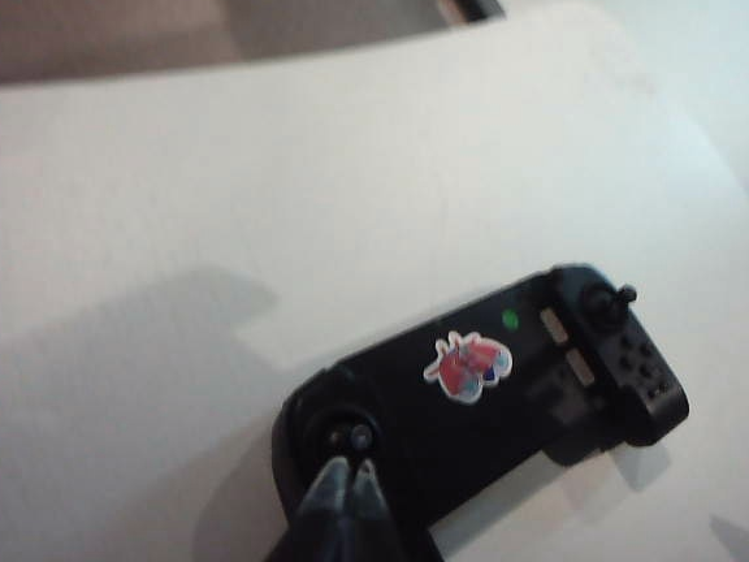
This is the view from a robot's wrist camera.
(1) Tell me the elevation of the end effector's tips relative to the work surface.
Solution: Around 185 mm
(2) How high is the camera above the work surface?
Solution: Around 282 mm
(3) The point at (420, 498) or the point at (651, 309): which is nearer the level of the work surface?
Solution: The point at (651, 309)
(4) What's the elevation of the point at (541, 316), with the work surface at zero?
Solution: Around 25 mm
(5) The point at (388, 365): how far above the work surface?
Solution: Around 25 mm
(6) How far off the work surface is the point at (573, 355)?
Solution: Around 27 mm
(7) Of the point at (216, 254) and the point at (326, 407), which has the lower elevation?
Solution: The point at (216, 254)
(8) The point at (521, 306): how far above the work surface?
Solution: Around 25 mm
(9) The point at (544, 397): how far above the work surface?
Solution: Around 27 mm
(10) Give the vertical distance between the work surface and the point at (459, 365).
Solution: Around 25 mm
